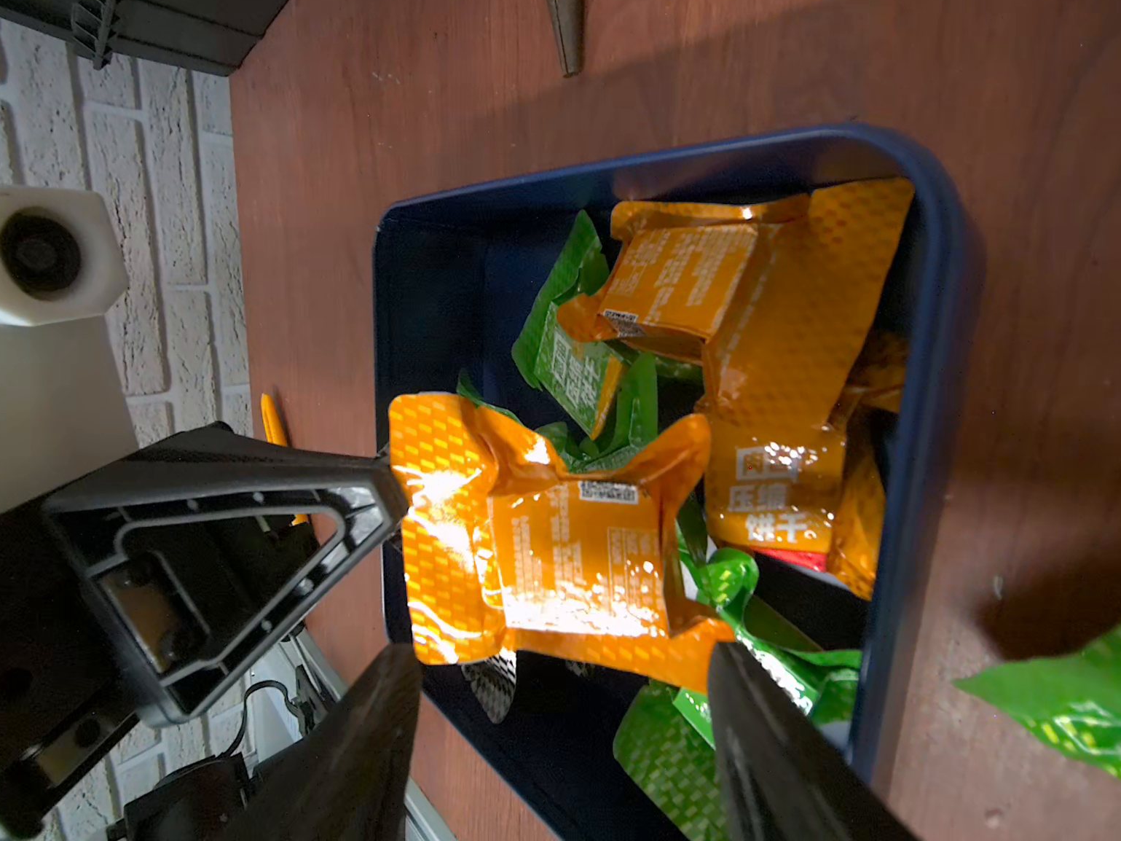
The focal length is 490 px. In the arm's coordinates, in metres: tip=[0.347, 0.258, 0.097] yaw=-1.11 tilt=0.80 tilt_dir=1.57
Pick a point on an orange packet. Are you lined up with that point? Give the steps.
Orange packet: pixel (572, 558)
Where the gripper would land, going straight down: (648, 623)
Error right in the image: about -0.017 m
Error up in the image: about 0.012 m
Image right, in the arm's axes = (cos(yaw), sin(yaw)) = (cos(-1.11), sin(-1.11)) = (0.445, -0.896)
Image up, in the arm's axes = (-sin(yaw), cos(yaw)) = (0.896, 0.445)
Move = error right * image right + error up * image up = -0.017 * (0.445, -0.896) + 0.012 * (0.896, 0.445) = (0.003, 0.021) m
New position = tip + move = (0.347, 0.258) + (0.003, 0.021) = (0.350, 0.279) m
Distance to move = sqrt(0.003^2 + 0.021^2) = 0.021 m
Lined up (within 0.02 m)? 0.021 >= 0.02, so no
